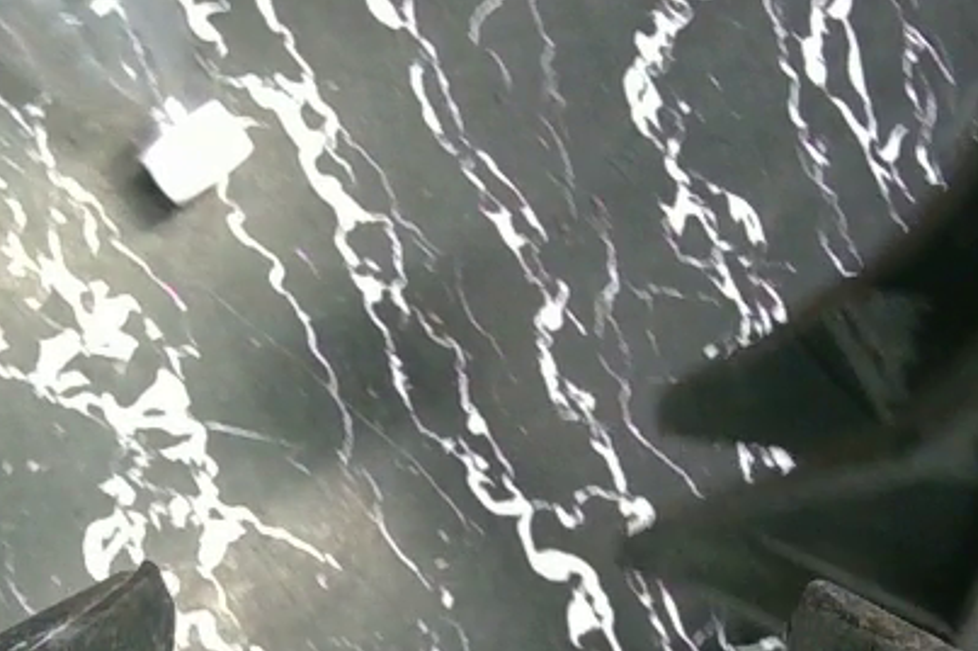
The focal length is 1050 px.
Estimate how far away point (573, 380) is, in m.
0.445
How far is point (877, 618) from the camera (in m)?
0.121
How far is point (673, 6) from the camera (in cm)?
46.0
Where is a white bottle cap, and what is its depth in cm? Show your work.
Location: (195, 151)
Edges: (154, 181), (237, 119)
Size in pixels = sqrt((237 - 154)**2 + (181 - 119)**2) = 104 px
Real size ~ 3.3 cm
Distance = focal length * real size / size in pixels = 1050 * 3.3 / 104 = 33.3 cm
